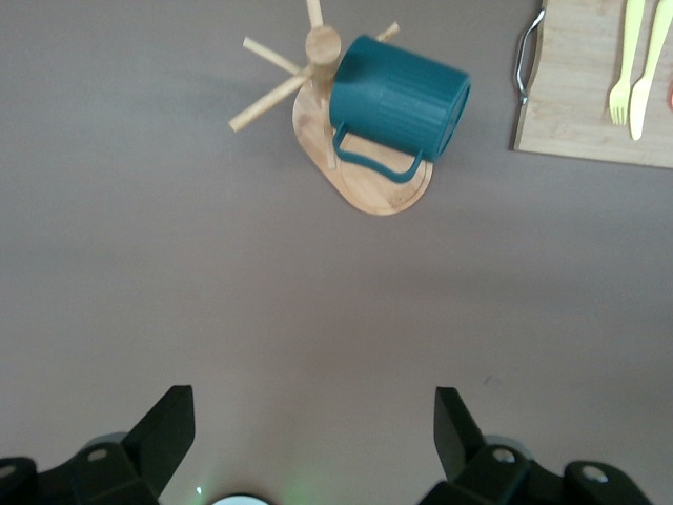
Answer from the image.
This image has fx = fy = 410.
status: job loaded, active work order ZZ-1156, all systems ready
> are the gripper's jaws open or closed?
they're open
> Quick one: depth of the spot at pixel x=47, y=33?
~0.521 m
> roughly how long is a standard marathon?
about 42 kilometres
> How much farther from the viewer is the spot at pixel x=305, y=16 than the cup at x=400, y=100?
~0.214 m
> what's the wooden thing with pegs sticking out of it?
it's a wooden mug tree for hanging mugs.
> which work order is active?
ZZ-1156
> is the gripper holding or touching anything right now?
no, it isn't holding or touching anything.
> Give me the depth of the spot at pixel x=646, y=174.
~0.589 m
